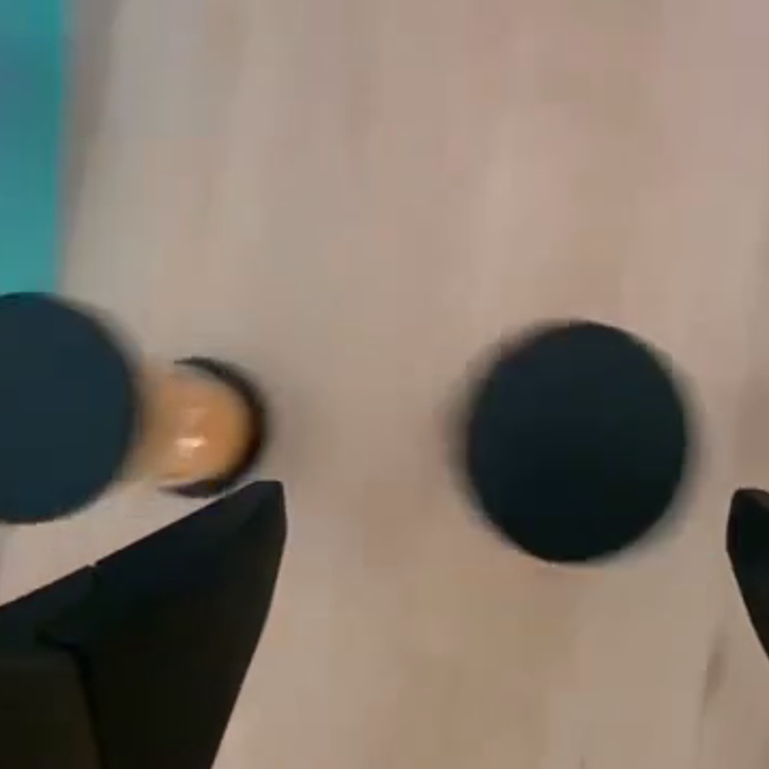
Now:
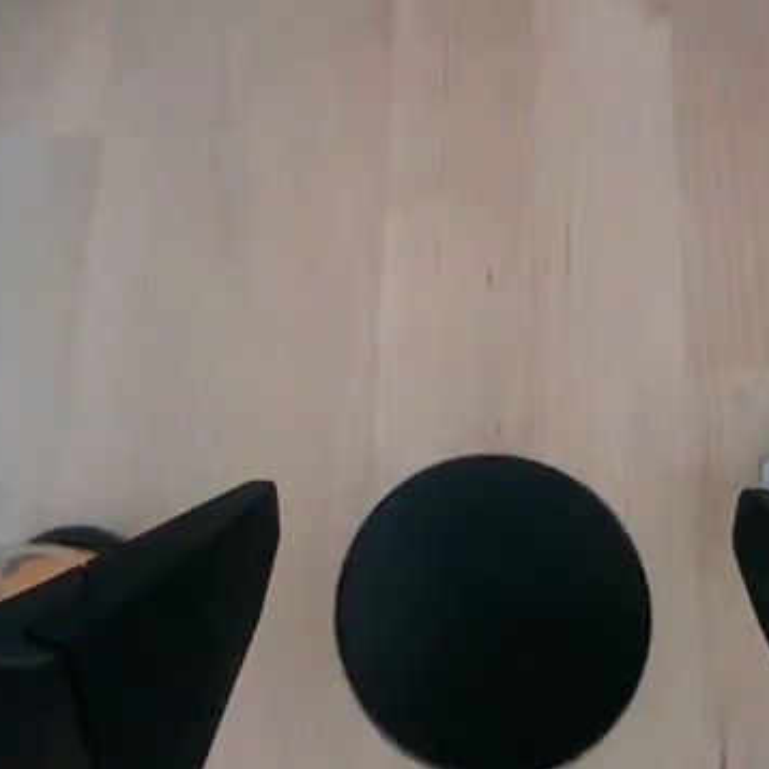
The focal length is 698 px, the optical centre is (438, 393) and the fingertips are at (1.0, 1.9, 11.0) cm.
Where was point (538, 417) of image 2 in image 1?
[615, 316]
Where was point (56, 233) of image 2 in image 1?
[206, 100]
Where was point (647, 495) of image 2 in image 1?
[701, 395]
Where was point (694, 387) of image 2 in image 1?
[759, 310]
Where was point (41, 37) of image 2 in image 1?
out of view
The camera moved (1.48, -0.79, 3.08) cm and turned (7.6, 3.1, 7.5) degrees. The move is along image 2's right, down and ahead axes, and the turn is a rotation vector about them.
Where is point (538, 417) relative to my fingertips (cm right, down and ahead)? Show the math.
In image 1: (615, 316)
Lens distortion: small
Without the rotation = (615, 316) rotated by (-7.6, -3.1, -7.5) degrees = (569, 389)
Disparity in x = 569 - 538 = 31 px
Pixels from centre = 569 - 438 = 131 px
Depth = (focal length · move right - pixels from centre · move ahead) / disparity = (698 · 1.48 - 131 · 3.08) / 31 = (1033.04 - 403.48) / 31 = 629.56 / 31 = 20.3 cm
Right of the camera = (x - centre x) · depth / focal length = (538 - 438) · 20.3 / 698 = 2.9 cm
Down from the camera = (y - centre y) · depth / focal length = (417 - 393) · 20.3 / 698 = 0.7 cm
Offset = (right, down, depth) - fingertips = (2.9, 0.7, 20.3) - (1.0, 1.9, 11.0) = (1.9, -1.2, 9.3) cm
Is that point where the fingertips would close? no
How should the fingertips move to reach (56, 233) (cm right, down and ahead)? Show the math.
In image 1: (206, 100)
Lens distortion: small
Without the rotation = (206, 100) rotated by (-7.6, -3.1, -7.5) degrees = (144, 233)
Disparity in x = 144 - 56 = 88 px
Pixels from centre = 144 - 438 = -294 px
Depth = (focal length · move right - pixels from centre · move ahead) / disparity = (698 · 1.48 - (-294) · 3.08) / 88 = (1033.04 - (-905.52)) / 88 = 1938.56 / 88 = 22.0 cm
Right of the camera = (x - centre x) · depth / focal length = (56 - 438) · 22.0 / 698 = -12.0 cm
Down from the camera = (y - centre y) · depth / focal length = (233 - 393) · 22.0 / 698 = -5.0 cm
Offset = (right, down, depth) - fingertips = (-12.0, -5.0, 22.0) - (1.0, 1.9, 11.0) = (-13.0, -6.9, 11.0) cm
Is that point where the fingertips would close? no
